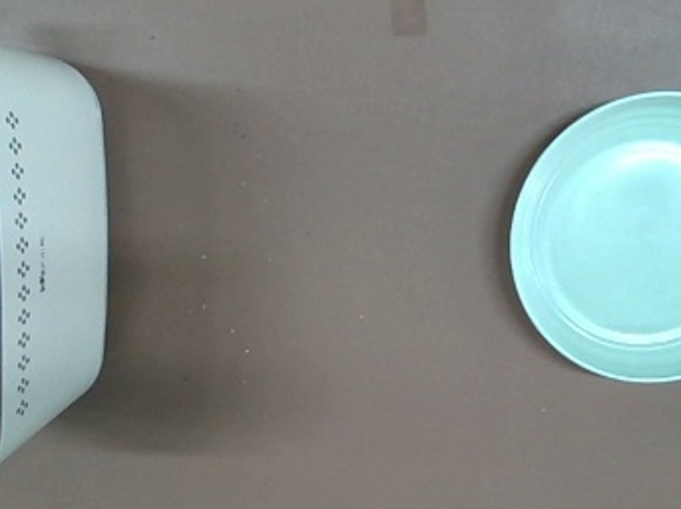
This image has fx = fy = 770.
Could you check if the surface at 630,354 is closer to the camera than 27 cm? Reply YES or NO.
NO
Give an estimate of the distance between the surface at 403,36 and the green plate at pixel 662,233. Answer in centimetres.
22.5 cm
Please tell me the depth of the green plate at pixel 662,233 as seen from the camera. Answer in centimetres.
53.5 cm
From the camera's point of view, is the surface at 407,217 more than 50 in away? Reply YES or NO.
NO
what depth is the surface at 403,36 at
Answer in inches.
21.0 in
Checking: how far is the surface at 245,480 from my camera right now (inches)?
23.0 in
